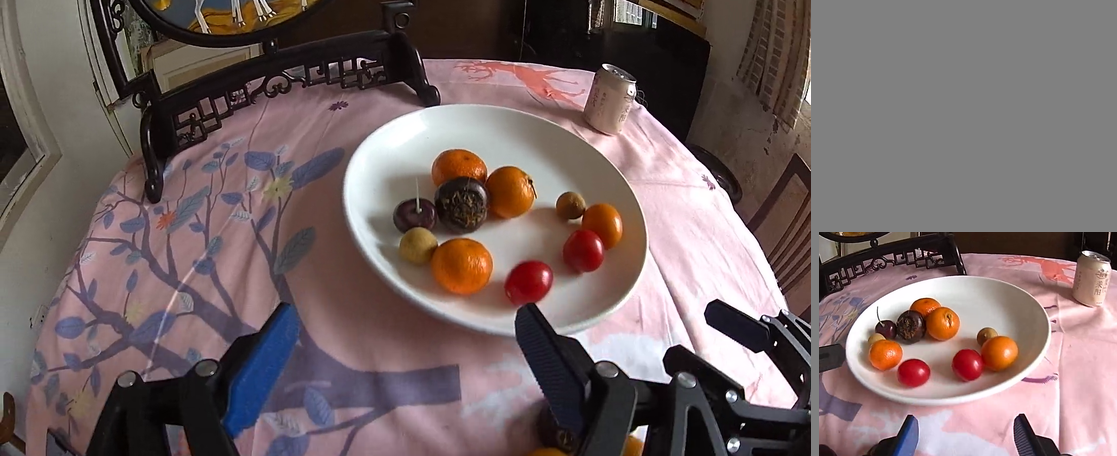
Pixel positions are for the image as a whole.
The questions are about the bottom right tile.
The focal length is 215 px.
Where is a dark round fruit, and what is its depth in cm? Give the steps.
Pixel: (910, 326)
Opposite edges: (910, 343), (911, 310)
Apparent span = √((911 − 910)² + (343 − 310)²) = 33 px
True span ≈ 4.1 cm
Depth = focal length × true span / apparent span = 215 × 4.1 / 33 = 26.7 cm
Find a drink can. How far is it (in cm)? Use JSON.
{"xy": [1091, 278], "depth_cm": 29.2}
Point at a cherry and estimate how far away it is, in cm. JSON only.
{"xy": [885, 328], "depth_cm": 25.8}
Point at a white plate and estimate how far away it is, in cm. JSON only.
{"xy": [1005, 294], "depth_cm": 31.4}
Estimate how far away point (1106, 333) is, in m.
0.26
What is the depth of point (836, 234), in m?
0.35
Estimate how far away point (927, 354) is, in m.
0.26
